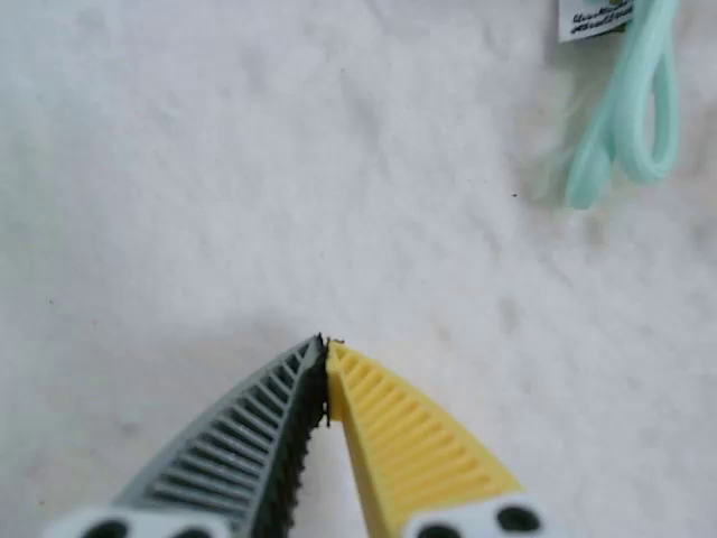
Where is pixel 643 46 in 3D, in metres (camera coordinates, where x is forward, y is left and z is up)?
(0.121, -0.068, 0.054)

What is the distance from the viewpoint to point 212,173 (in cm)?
15.6

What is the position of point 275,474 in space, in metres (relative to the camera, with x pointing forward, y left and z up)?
(0.087, 0.014, -0.035)

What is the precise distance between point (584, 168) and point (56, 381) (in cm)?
15.9

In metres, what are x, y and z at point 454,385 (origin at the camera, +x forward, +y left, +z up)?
(0.139, -0.026, -0.031)

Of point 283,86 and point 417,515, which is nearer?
point 417,515

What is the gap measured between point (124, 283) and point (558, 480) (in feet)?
0.440

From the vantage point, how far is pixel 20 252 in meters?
0.157

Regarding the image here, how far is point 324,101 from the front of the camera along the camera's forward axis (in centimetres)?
15.7

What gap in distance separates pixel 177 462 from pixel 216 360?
0.061 m

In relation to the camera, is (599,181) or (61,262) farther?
(61,262)

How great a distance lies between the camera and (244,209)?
153 millimetres

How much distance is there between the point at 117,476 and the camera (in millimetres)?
143

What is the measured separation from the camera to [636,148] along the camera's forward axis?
11.7cm

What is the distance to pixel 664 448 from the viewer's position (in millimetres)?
131

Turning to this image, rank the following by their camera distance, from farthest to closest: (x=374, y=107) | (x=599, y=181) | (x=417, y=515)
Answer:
1. (x=374, y=107)
2. (x=599, y=181)
3. (x=417, y=515)

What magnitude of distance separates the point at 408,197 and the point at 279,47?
0.065 metres

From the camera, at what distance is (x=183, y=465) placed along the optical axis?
8.7cm

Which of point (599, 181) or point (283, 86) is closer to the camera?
point (599, 181)

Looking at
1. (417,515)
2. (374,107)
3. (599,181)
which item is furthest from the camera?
(374,107)

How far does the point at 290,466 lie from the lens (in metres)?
0.094

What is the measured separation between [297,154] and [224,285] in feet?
0.149

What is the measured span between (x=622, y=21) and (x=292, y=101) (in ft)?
0.314
